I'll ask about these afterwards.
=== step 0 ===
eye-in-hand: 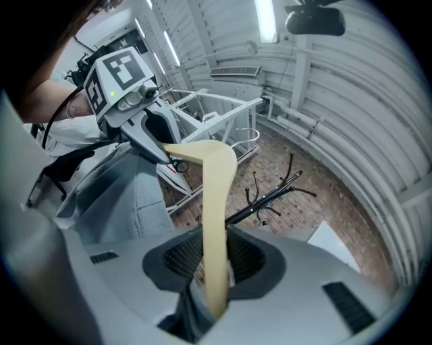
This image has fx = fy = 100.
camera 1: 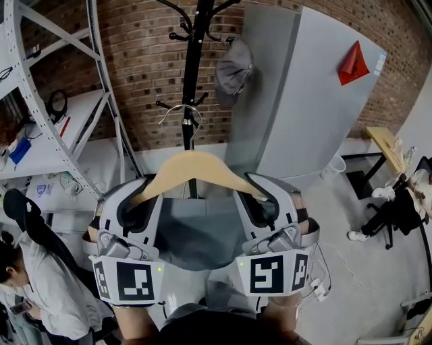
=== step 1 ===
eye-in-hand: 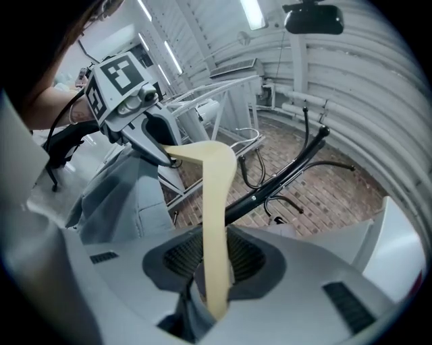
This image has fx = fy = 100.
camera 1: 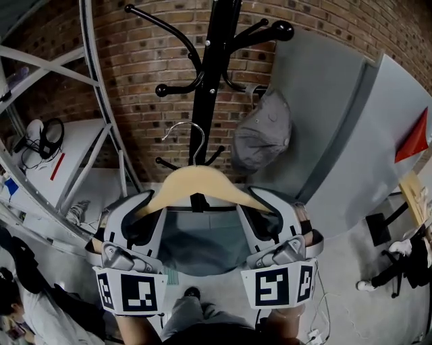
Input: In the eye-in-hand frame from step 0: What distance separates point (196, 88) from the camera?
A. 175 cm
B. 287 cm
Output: B
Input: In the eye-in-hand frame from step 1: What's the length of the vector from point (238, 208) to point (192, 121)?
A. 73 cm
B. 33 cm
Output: A
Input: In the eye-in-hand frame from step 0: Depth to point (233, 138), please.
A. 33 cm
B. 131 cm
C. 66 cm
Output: B
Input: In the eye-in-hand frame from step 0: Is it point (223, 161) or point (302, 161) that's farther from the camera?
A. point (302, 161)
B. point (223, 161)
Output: A
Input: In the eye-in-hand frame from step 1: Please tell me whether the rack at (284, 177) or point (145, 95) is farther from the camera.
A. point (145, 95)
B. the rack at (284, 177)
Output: B
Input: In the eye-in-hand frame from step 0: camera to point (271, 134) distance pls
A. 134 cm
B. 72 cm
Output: A
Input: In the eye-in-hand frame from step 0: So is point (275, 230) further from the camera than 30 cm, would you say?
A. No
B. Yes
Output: B
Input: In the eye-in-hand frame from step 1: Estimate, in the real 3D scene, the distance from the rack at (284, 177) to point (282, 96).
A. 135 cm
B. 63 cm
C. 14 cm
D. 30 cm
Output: A
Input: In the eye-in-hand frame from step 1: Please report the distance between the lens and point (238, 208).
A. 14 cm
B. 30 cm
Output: B
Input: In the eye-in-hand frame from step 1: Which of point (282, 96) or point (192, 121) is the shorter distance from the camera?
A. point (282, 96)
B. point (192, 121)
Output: B
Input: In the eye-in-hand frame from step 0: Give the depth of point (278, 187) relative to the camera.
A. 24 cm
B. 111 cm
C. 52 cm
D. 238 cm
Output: C
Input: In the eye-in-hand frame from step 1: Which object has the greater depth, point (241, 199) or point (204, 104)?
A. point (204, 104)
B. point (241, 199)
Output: A
